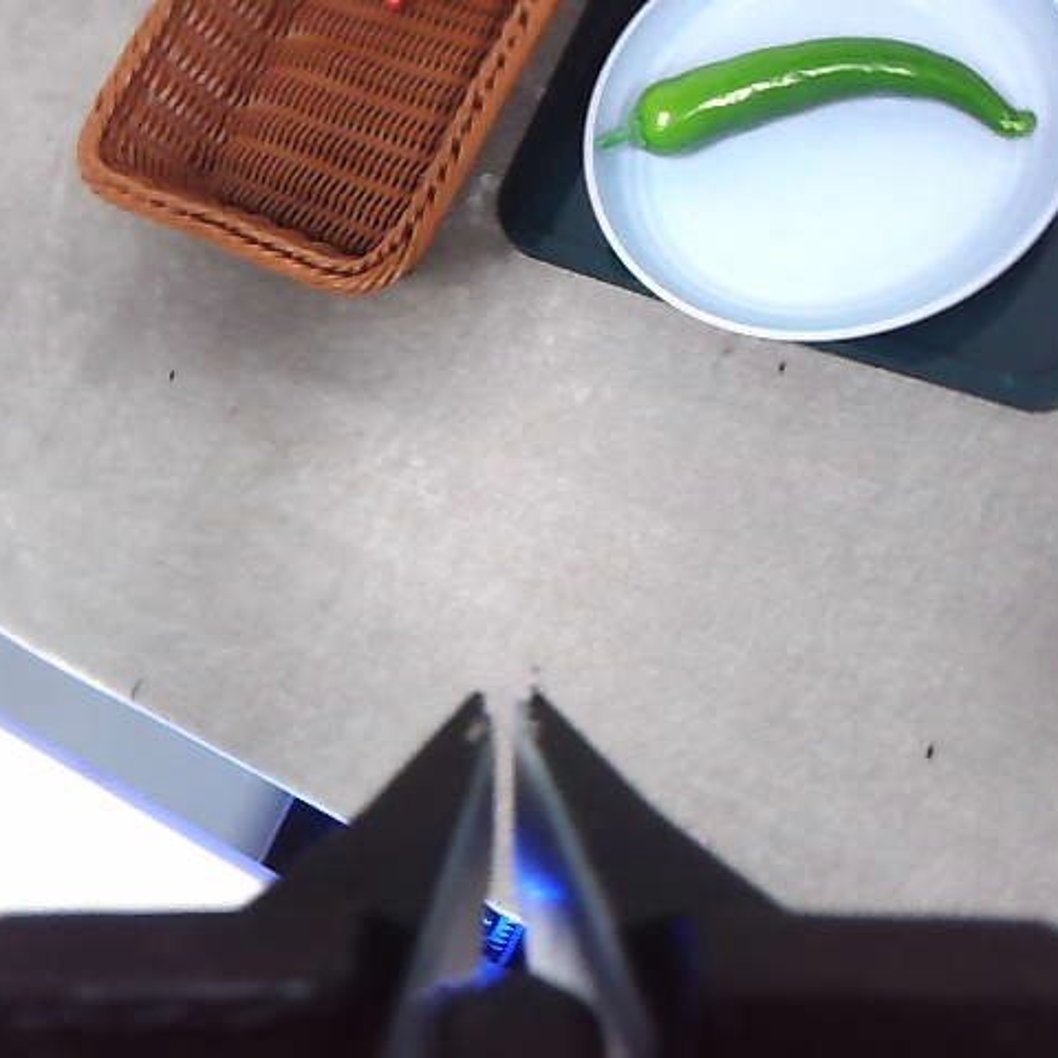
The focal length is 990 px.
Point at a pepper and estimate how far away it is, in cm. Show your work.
Location: (739, 93)
Edge pixels: (638, 101), (990, 84)
Size in pixels = √((990 - 638)² + (101 - 84)²) = 352 px
Real size ≈ 14.1 cm
Depth = focal length · real size / size in pixels = 990 · 14.1 / 352 = 39.7 cm
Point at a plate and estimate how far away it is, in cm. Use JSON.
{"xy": [851, 219], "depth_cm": 42.4}
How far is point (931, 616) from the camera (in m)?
0.385
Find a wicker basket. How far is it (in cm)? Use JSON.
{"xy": [307, 133], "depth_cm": 50.3}
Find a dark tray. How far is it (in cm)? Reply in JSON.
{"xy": [1028, 342], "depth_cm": 39.6}
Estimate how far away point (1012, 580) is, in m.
0.380
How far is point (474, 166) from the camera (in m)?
0.485
